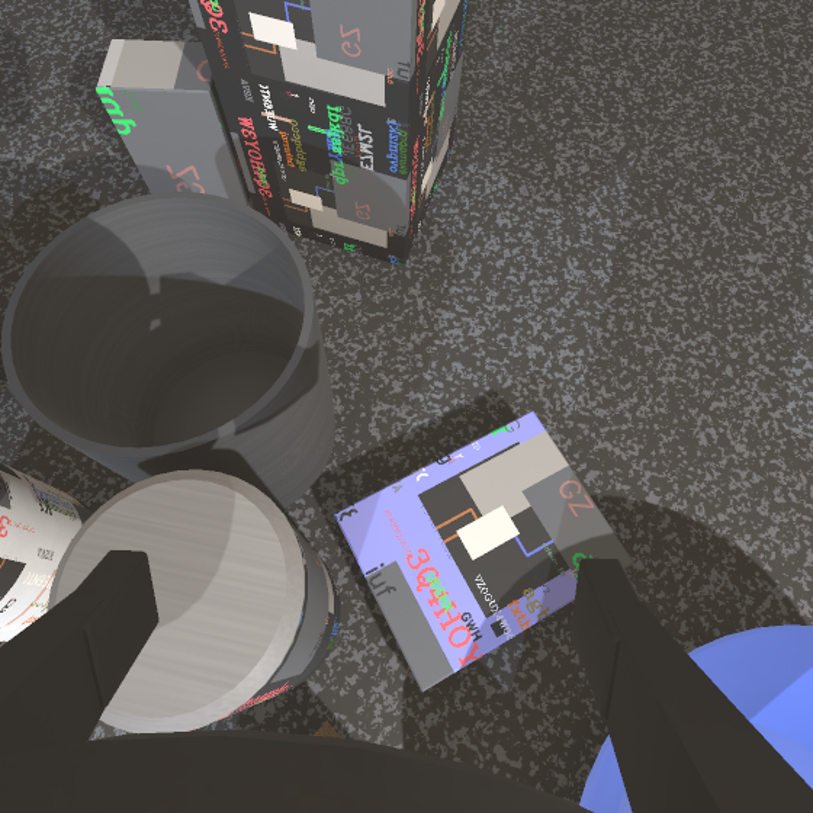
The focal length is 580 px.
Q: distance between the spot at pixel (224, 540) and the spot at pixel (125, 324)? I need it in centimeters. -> 13.7
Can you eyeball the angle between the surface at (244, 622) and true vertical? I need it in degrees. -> 90
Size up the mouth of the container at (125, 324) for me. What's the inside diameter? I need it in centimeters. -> 9.3
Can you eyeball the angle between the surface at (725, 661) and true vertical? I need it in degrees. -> 28
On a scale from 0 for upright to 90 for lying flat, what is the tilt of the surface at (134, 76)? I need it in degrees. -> 90
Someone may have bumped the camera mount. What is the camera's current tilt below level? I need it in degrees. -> 68
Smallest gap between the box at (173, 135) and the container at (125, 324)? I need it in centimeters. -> 8.3
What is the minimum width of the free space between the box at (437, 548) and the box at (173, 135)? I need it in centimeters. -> 18.5
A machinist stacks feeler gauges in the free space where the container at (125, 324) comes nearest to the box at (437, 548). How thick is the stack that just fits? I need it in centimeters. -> 2.1
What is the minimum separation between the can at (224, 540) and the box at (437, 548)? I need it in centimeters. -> 1.2
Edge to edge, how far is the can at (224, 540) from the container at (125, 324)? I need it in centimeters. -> 0.7
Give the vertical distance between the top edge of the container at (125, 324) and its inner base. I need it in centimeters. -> 11.1
